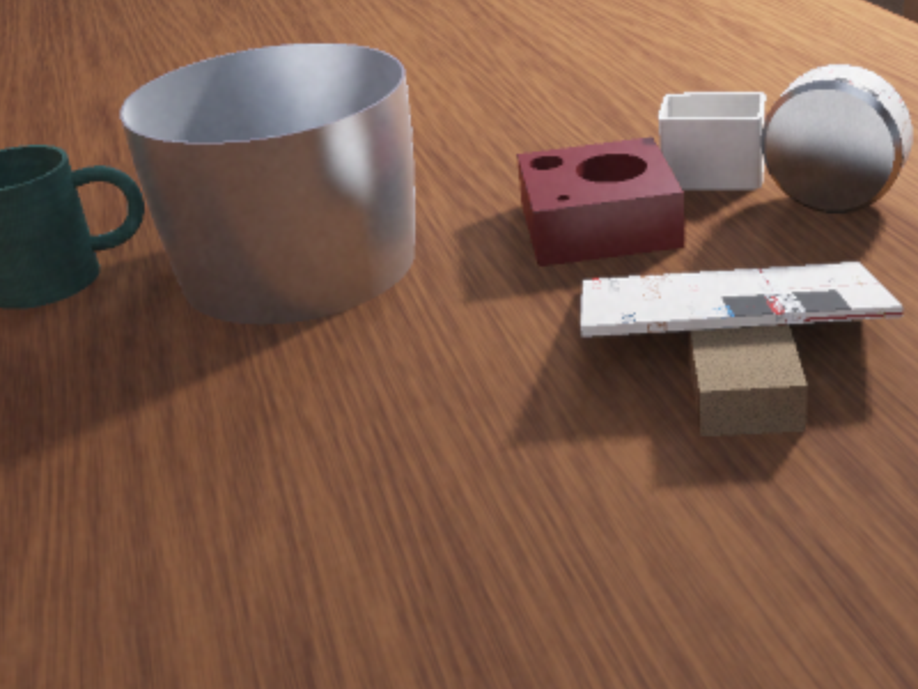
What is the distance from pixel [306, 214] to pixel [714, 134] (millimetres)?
273

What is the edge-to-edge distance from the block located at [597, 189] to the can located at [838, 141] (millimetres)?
58

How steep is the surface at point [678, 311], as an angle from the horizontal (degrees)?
15

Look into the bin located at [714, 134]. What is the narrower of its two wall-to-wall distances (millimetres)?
42

